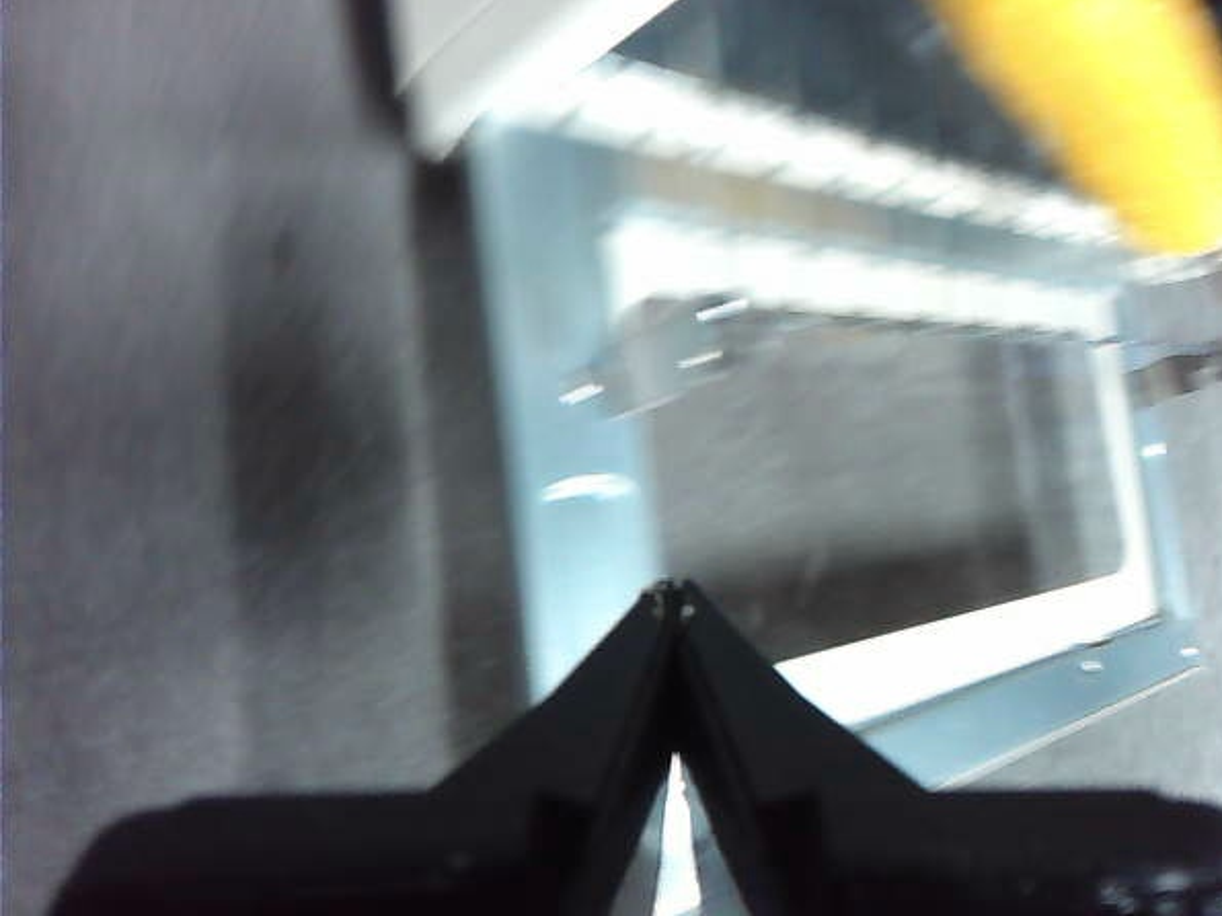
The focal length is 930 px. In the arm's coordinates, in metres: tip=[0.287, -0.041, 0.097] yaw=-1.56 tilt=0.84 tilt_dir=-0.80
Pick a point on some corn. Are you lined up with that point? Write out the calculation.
Corn: pixel (1083, 27)
Going straight down, the gripper lands at: (385, 632)
Offset right in the picture ≈ 0.133 m
Offset up in the picture ≈ 0.146 m
Picture right, in the arm's axes = (cos(yaw), sin(yaw)) = (cos(-1.56), sin(-1.56)) = (0.011, -1.000)
Picture up, in the arm's axes = (-sin(yaw), cos(yaw)) = (1.000, 0.011)
Move = offset right × picture right + offset up × picture up = 0.133 × (0.011, -1.000) + 0.146 × (1.000, 0.011) = (0.147, -0.131) m
Goal = tip + move = (0.287, -0.041) + (0.147, -0.131) = (0.434, -0.172) m
Length of the move = √(0.147² + (-0.131)²) = 0.197 m
Lined up (within 0.02 m)? 0.197 ≥ 0.02, so no
